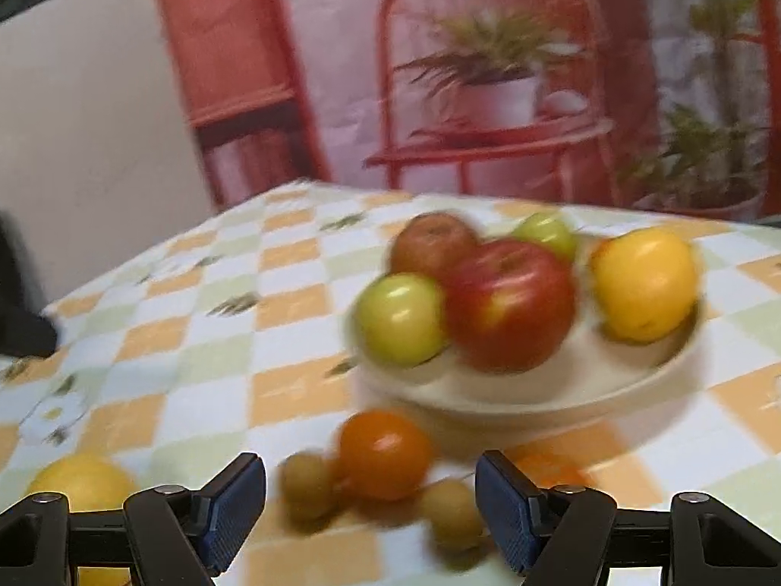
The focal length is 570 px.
Which word wrongly describes where the yellow fruit @ x=647, y=281 is relative to the red apple, left or right? left
Pulling the red apple toward the side edge of the photo it's closest to: right or left? right
